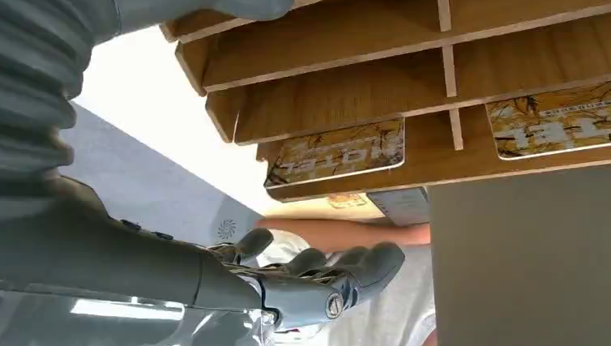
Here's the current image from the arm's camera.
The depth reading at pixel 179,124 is 37.2 cm.
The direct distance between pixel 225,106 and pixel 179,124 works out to 22.5 cm.
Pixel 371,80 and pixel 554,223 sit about 21.1 cm from each other.
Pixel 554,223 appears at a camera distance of 26.4 cm.
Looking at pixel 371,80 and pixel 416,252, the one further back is pixel 416,252.
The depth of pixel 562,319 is 22.3 cm.
